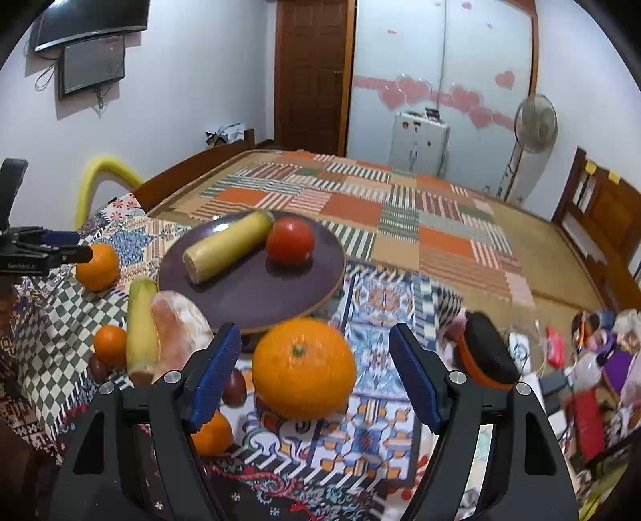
the red tomato-like fruit how wide
Use metres.
0.045m
Quick one: depth of the orange at [303, 366] (metres)?
0.127m
depth from camera for the dark purple plate
Use metres.
0.225m
What's the z-distance of the red tomato-like fruit from the camera (metres)?
0.233m
